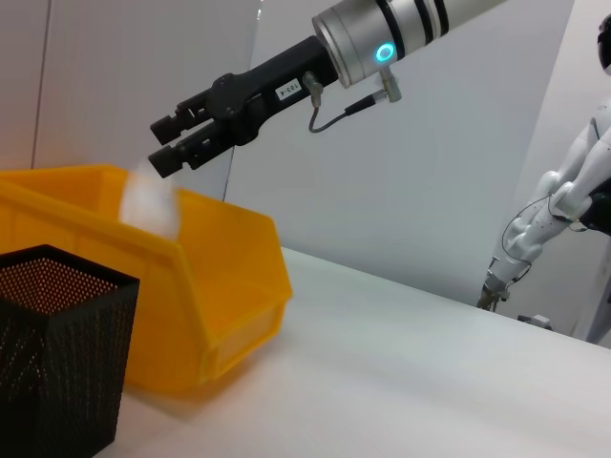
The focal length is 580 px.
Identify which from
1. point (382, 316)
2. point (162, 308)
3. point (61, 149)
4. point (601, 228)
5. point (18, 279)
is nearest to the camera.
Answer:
point (18, 279)

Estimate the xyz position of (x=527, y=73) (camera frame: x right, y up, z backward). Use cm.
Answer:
(29.5, 20.4, -75.9)

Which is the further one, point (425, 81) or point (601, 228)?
point (601, 228)

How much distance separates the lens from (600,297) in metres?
1.964

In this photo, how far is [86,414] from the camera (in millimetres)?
329

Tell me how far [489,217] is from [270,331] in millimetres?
435

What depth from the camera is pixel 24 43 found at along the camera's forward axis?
446mm

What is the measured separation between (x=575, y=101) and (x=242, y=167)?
75.51 inches

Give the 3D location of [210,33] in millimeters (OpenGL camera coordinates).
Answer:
(-107, 239, -706)

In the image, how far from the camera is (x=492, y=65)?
766 millimetres

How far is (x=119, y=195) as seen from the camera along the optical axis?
549mm

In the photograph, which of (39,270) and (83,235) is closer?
(39,270)

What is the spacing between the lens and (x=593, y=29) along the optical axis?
226.3 centimetres

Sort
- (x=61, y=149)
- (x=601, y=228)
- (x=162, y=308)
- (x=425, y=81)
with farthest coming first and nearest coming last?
(x=601, y=228) → (x=425, y=81) → (x=61, y=149) → (x=162, y=308)

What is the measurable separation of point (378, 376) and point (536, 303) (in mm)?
2172

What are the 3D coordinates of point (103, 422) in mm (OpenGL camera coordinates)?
(-116, -114, -349)

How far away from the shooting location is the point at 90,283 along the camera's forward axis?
350mm

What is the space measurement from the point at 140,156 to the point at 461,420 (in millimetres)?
418

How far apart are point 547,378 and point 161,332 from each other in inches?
16.33

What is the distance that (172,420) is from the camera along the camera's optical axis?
0.402m

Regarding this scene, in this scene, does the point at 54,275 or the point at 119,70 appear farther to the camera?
the point at 119,70

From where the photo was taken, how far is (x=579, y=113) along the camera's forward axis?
7.633ft

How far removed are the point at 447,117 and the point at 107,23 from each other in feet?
1.499
